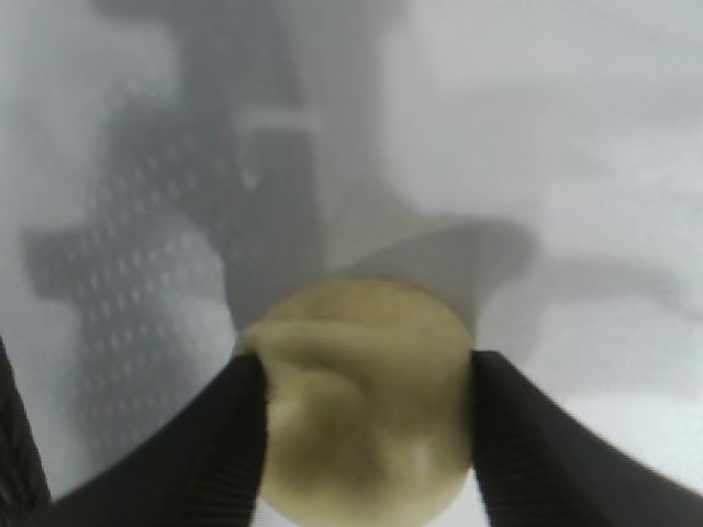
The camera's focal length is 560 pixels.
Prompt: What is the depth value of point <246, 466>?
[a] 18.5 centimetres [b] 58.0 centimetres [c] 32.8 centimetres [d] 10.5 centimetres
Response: d

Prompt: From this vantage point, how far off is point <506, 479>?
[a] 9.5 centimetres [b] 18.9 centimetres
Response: a

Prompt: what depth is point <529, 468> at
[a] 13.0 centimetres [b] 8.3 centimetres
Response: b

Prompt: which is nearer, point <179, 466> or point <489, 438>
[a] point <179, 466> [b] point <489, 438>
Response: a

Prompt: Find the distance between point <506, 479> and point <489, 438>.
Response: 1.0 centimetres

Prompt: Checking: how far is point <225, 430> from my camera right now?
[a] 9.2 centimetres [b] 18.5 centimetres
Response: a

